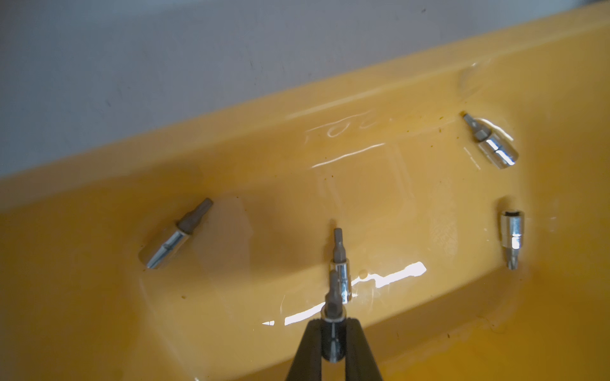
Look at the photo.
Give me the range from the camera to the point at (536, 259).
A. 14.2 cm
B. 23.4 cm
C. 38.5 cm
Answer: A
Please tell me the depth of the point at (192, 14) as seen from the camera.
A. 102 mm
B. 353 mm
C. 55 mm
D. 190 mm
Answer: A
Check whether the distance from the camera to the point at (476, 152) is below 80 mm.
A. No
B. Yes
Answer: A
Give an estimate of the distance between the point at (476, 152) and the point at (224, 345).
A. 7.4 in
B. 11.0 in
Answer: A
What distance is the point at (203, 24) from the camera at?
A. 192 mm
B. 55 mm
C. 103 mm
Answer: C
